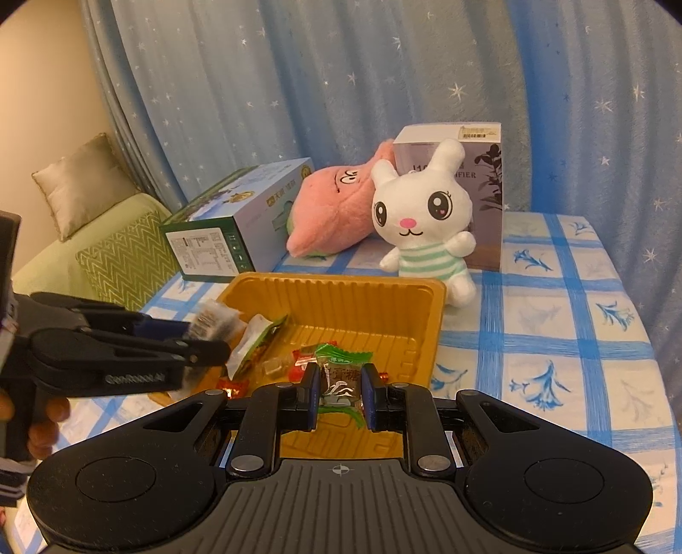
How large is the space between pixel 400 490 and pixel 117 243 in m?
1.329

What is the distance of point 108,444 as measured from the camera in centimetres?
5.2

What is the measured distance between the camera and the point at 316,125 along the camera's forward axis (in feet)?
2.282

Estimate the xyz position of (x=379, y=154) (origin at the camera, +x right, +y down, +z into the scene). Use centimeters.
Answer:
(5.3, -18.9, 39.9)

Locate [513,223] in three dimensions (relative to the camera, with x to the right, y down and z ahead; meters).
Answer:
(0.300, -0.123, 0.482)

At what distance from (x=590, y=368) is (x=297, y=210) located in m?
0.451

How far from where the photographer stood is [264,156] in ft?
2.599

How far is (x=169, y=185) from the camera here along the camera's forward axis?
3.968 feet

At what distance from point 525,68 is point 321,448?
61.8 cm

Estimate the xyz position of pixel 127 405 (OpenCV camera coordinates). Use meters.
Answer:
(-0.305, 0.159, 0.365)

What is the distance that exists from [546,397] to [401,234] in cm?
23.2

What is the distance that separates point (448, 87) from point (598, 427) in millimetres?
512

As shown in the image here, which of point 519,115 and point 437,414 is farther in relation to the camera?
point 519,115

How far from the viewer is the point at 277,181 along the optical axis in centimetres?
52.4

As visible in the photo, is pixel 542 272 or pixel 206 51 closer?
pixel 542 272

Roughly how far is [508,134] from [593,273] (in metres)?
0.269

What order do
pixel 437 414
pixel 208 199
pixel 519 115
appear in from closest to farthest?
pixel 437 414, pixel 519 115, pixel 208 199

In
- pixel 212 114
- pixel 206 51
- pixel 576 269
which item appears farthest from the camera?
pixel 212 114

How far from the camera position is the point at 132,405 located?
363 mm

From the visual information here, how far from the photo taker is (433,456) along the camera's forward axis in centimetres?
6.0

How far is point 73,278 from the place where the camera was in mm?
944

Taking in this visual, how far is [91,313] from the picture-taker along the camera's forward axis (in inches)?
6.84

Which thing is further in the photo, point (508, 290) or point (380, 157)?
point (380, 157)
